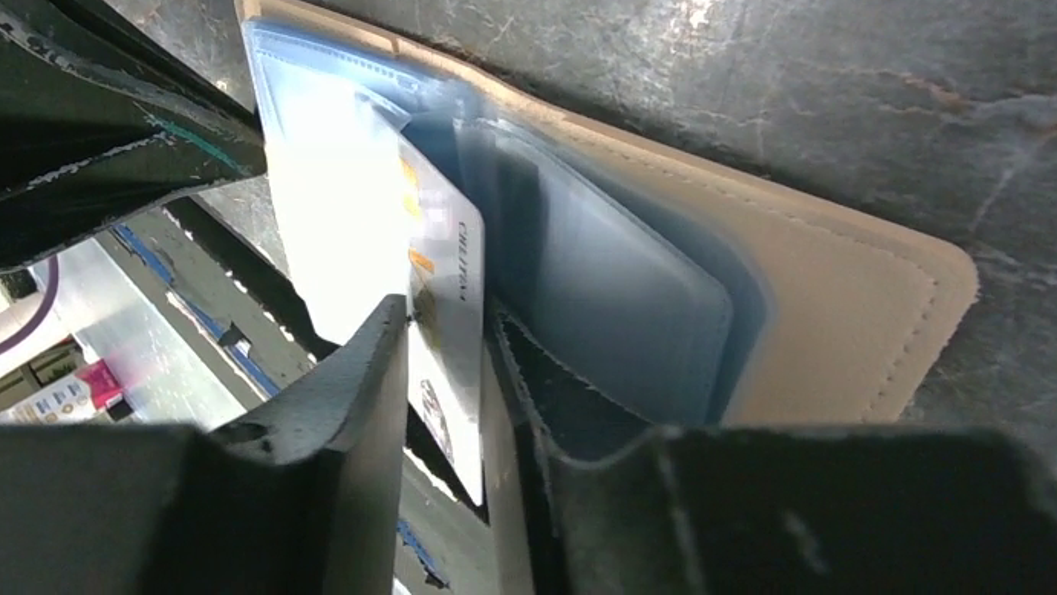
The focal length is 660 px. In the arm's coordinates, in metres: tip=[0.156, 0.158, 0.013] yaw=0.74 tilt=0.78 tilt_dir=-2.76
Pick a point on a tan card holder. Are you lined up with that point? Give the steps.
Tan card holder: at (874, 285)
Spot straight below the gripper: (444, 306)
Error right in the image ≈ 0.072 m
Error up in the image ≈ 0.045 m
Image right, in the arm's axes = (cos(yaw), sin(yaw)) = (cos(0.74), sin(0.74)) = (0.738, 0.674)
Image up, in the arm's axes = (-sin(yaw), cos(yaw)) = (-0.674, 0.738)
Move = error right · image right + error up · image up = 0.072 · (0.738, 0.674) + 0.045 · (-0.674, 0.738) = (0.023, 0.082) m
New position = tip + move = (0.156, 0.158) + (0.023, 0.082) = (0.179, 0.240) m
Distance to move = √(0.023² + 0.082²) = 0.085 m
Lined up (within 0.02 m)? 0.085 ≥ 0.02, so no
